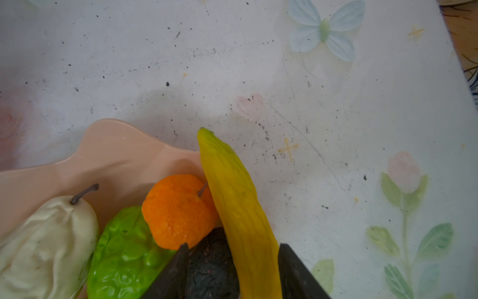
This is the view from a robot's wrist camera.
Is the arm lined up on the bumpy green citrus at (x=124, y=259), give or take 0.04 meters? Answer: No.
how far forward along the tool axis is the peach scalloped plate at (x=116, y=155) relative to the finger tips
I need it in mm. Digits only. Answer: 65
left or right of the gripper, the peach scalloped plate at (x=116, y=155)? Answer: left
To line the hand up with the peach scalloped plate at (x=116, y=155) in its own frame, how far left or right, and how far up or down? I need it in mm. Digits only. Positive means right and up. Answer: -96, 27
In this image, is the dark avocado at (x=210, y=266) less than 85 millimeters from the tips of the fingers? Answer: Yes.
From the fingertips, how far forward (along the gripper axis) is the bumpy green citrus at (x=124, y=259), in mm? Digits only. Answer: 11
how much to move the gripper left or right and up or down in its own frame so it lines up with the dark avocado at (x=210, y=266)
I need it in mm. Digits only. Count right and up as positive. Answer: -16, -35
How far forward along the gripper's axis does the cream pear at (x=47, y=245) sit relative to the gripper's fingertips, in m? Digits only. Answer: 0.010
